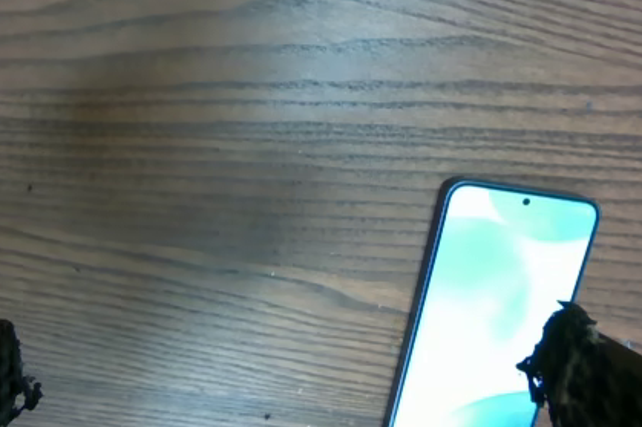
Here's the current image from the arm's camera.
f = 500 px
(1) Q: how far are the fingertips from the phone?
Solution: 174mm
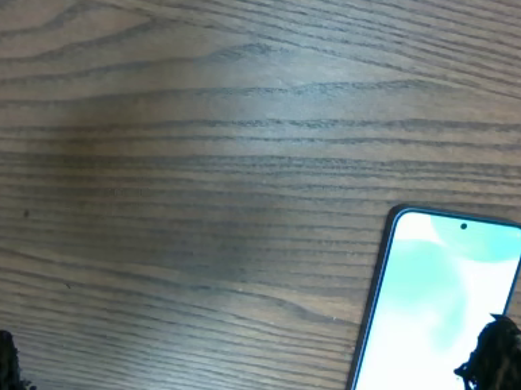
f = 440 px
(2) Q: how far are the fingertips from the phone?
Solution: 175mm
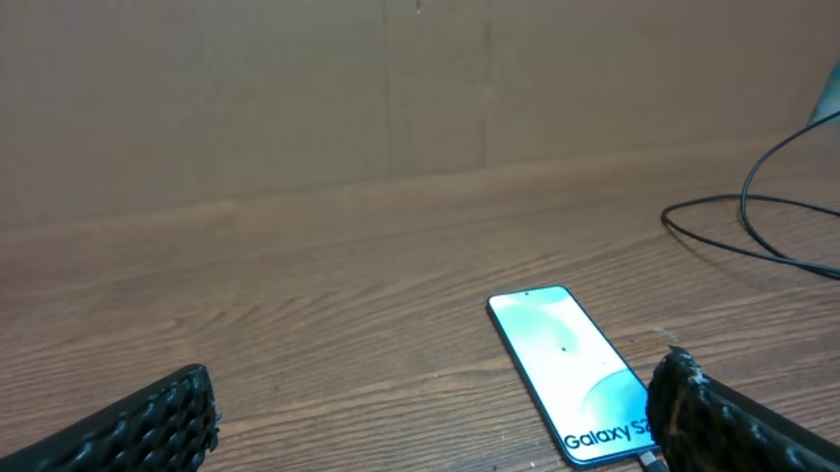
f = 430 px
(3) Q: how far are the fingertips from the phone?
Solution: 235mm
